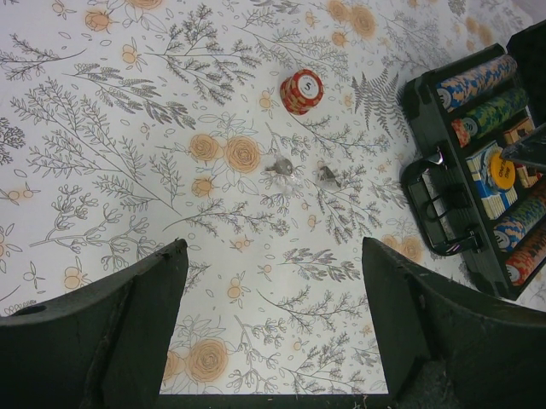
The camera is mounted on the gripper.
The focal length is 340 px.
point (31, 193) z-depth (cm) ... 25.8
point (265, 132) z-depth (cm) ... 36.1
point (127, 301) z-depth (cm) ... 8.9
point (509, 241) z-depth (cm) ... 44.7
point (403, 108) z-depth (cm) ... 45.4
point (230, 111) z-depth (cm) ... 34.4
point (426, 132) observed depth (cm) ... 44.3
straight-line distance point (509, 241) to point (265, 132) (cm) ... 36.1
